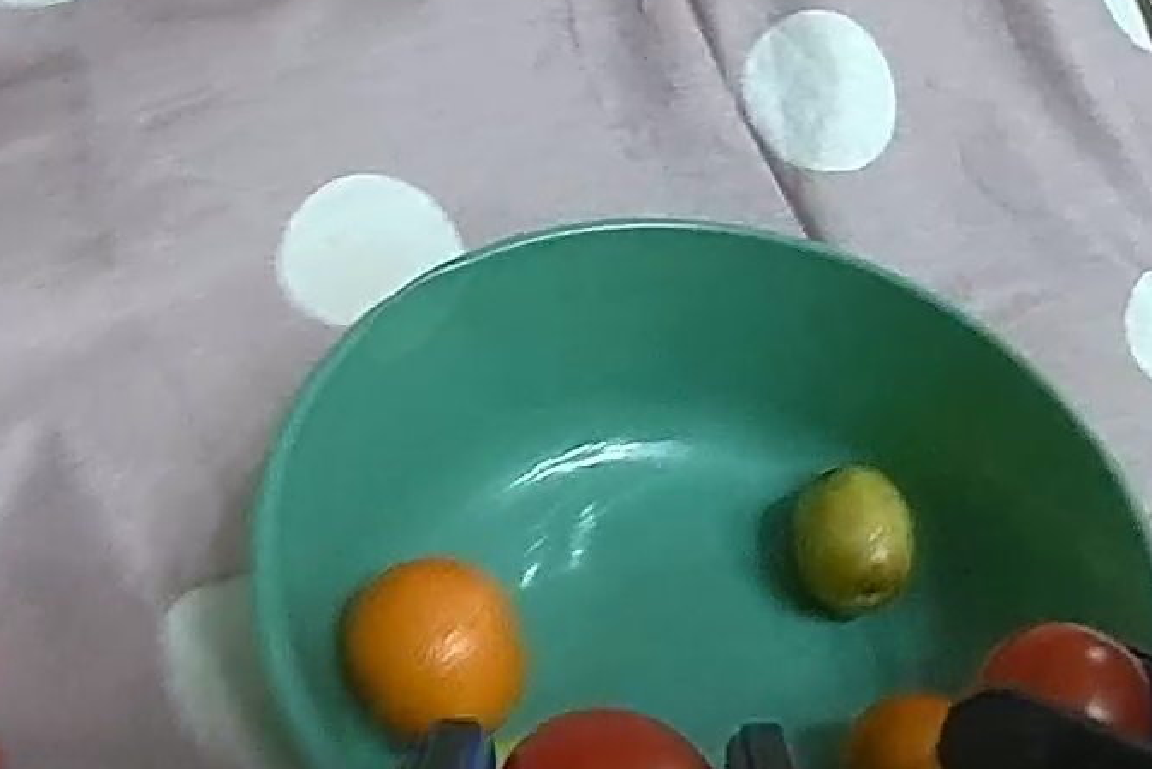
<question>Which way, right or left, should you tell someone standing in front of the camera and facing it to turn so the small yellow fruit seen at (853, 526) is straight ahead? Format: JSON</question>
<answer>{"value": "left"}</answer>
<question>Which side of the small yellow fruit seen at (853, 526) would you tap to send it away from the middle of the picture, right or left? Format: JSON</question>
<answer>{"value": "left"}</answer>
